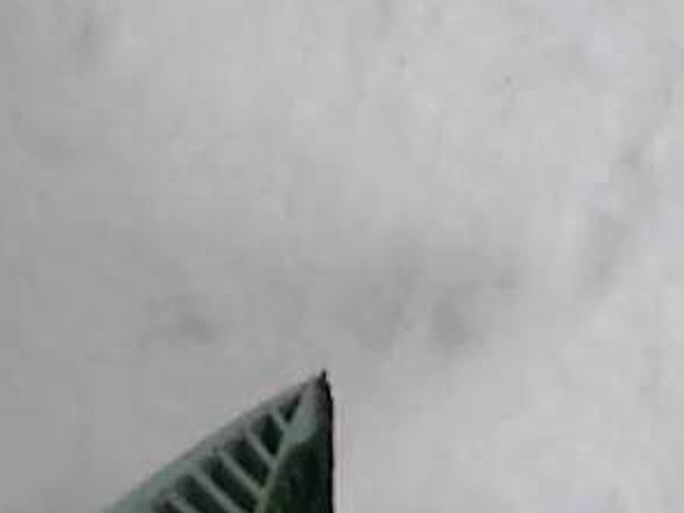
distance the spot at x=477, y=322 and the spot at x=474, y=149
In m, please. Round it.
0.03
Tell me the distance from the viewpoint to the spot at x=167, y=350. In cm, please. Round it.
16
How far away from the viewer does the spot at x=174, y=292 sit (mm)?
165
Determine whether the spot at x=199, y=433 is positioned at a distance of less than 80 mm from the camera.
nope
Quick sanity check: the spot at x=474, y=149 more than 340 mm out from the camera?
nope
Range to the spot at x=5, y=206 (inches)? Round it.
7
